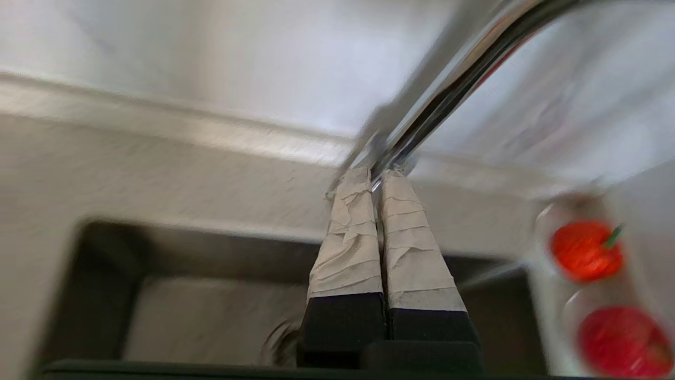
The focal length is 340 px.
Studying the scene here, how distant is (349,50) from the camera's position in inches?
10.57

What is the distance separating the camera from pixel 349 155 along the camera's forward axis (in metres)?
0.393

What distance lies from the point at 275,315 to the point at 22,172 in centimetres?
34.0

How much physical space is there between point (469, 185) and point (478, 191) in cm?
2.0

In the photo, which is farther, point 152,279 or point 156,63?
point 152,279

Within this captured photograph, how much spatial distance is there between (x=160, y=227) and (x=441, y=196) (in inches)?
12.90

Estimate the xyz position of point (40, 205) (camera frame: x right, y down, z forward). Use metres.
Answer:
(-0.255, 0.010, 0.293)

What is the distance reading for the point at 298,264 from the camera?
0.441 metres

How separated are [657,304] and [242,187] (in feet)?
1.654

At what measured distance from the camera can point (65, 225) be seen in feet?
0.961

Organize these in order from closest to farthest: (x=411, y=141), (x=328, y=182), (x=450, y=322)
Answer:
(x=450, y=322), (x=411, y=141), (x=328, y=182)

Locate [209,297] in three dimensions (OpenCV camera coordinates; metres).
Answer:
(-0.182, 0.148, 0.489)

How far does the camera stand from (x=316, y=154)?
38.9 centimetres

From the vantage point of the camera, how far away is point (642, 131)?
1.166 ft

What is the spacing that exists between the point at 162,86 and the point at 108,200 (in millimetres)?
116

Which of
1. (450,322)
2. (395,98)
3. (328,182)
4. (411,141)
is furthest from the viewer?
(328,182)

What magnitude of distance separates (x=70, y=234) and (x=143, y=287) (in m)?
0.194

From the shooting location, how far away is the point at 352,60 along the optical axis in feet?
0.910

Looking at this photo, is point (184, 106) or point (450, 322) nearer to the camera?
point (450, 322)

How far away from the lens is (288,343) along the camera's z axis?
0.502 metres

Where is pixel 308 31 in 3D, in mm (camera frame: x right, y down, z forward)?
(-22, -119, 253)

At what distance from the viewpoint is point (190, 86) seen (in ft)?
0.990
